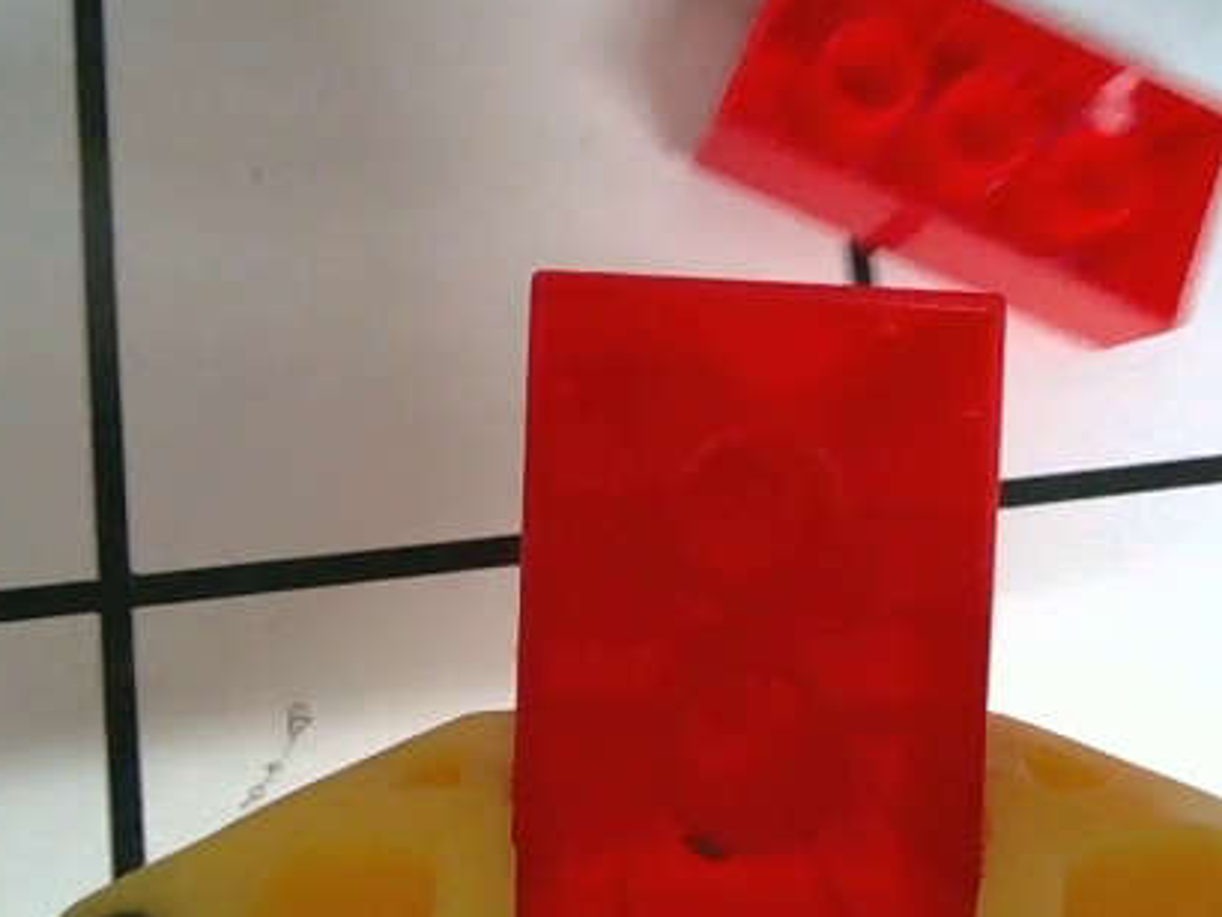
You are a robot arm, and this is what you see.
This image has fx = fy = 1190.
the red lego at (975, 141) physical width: 3 cm
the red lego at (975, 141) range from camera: 15 cm
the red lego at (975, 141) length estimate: 6 cm
